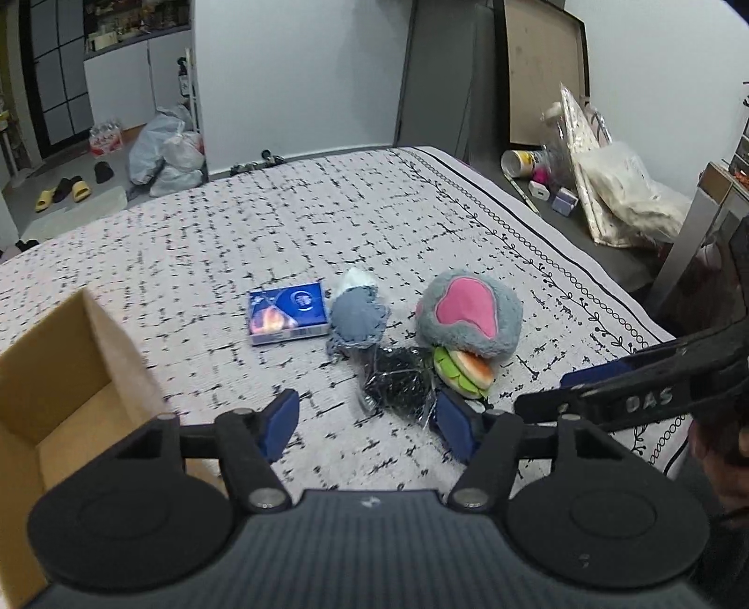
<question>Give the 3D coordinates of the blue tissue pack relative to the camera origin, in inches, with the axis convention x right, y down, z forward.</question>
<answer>(-3.0, 0.1, 12.2)</answer>
